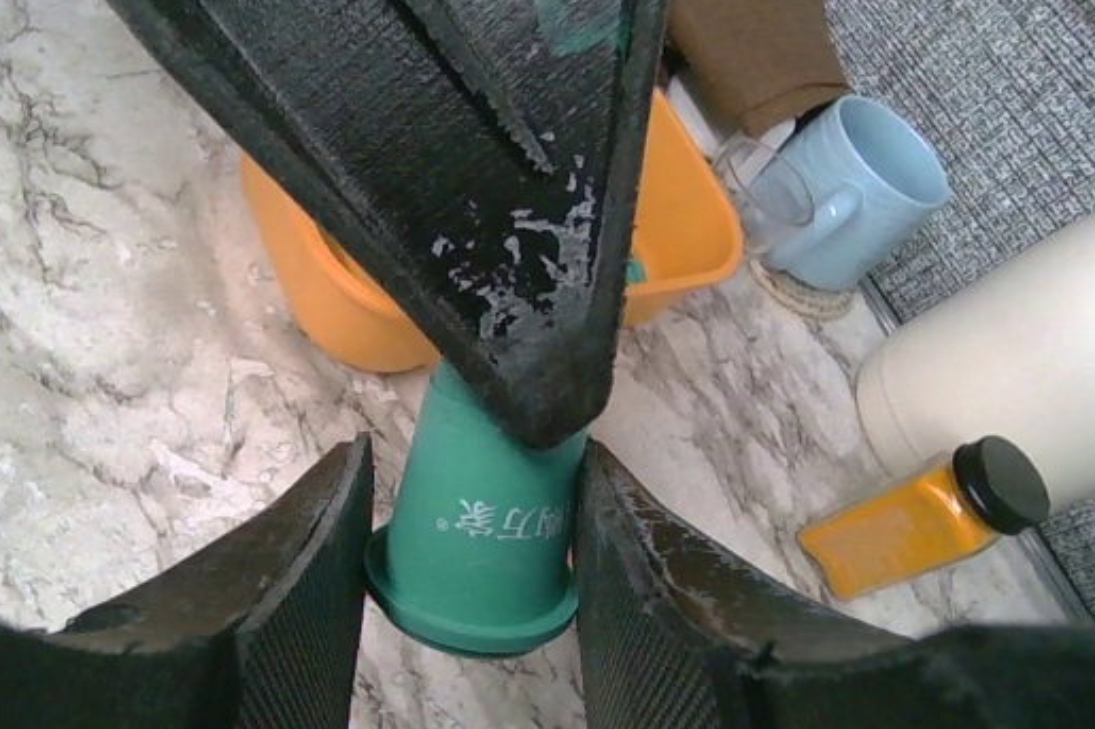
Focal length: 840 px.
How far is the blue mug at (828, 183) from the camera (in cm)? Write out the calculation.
Actual span ≈ 9.3 cm
Edge pixels: (791, 141), (890, 252)
Apparent span = √((890 - 791)² + (252 - 141)²) = 149 px
Depth = focal length · actual span / apparent span = 840 · 9.3 / 149 = 52.4 cm
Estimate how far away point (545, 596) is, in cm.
12.7
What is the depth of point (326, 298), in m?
0.323
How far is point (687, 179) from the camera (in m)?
0.458
